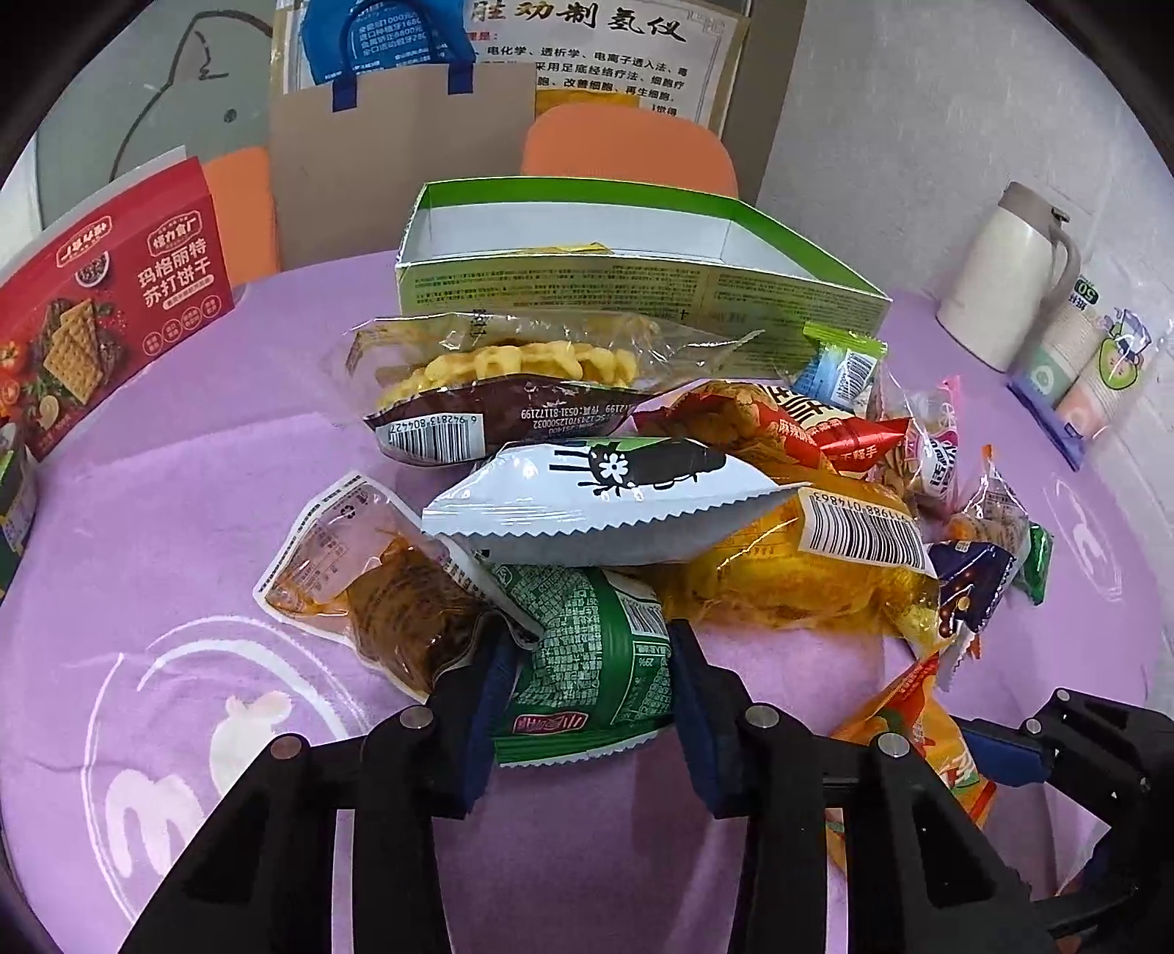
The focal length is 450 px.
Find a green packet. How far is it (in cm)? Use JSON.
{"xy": [593, 690], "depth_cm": 9.8}
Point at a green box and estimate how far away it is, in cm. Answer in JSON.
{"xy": [625, 266], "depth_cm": 17.2}
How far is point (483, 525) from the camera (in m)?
0.081
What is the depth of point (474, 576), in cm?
10.1
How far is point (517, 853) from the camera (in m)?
0.095
